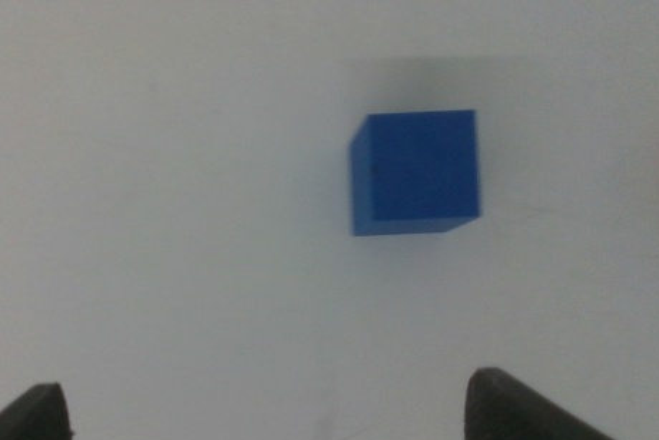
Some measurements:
Is the blue cube at (x=414, y=172) right of the gripper or left of it?

right

Along the approach axis only, how far from the fingertips to the blue cube at (x=414, y=172)?

around 0.184 m

